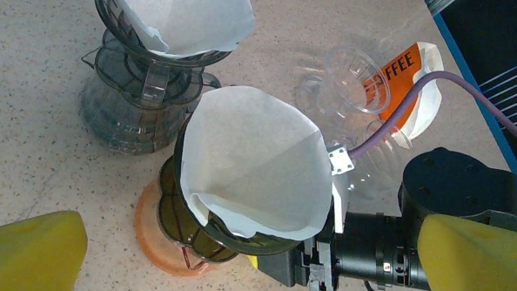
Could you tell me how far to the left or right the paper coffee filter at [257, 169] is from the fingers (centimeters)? right by 0.4
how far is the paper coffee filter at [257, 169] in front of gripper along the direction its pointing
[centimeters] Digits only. 13.5
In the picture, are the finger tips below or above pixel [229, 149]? below
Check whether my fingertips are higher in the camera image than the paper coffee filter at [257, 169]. no
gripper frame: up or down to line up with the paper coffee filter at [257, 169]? down
